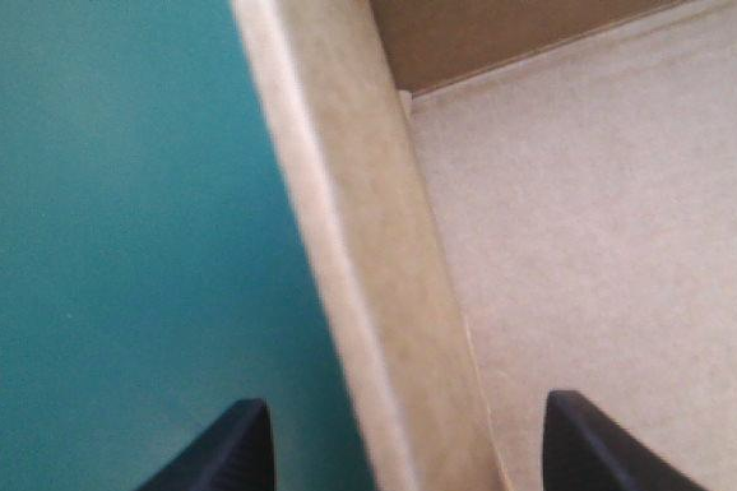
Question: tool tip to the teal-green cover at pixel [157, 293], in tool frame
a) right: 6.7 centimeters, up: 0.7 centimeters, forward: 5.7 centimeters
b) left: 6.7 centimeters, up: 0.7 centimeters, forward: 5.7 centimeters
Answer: b) left: 6.7 centimeters, up: 0.7 centimeters, forward: 5.7 centimeters

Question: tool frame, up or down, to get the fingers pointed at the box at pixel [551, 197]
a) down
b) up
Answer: b) up

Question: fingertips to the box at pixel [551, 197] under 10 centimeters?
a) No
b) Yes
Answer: b) Yes

